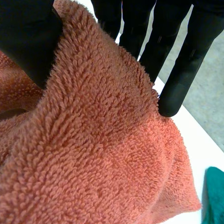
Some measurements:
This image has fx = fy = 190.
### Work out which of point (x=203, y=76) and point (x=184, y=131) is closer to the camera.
point (x=184, y=131)

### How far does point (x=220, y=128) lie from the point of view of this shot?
63 centimeters

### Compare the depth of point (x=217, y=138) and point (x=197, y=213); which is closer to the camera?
point (x=197, y=213)

